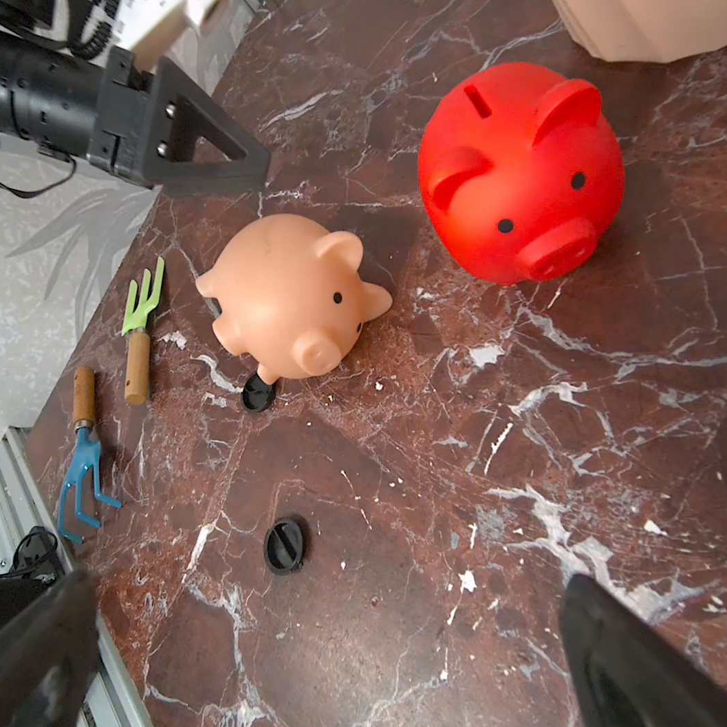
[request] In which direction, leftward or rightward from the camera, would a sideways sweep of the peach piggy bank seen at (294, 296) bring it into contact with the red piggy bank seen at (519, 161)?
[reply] Rightward
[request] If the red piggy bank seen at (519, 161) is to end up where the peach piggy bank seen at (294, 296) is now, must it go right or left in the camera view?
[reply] Left
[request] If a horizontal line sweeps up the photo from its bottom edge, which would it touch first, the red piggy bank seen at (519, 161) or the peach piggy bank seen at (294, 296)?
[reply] The peach piggy bank
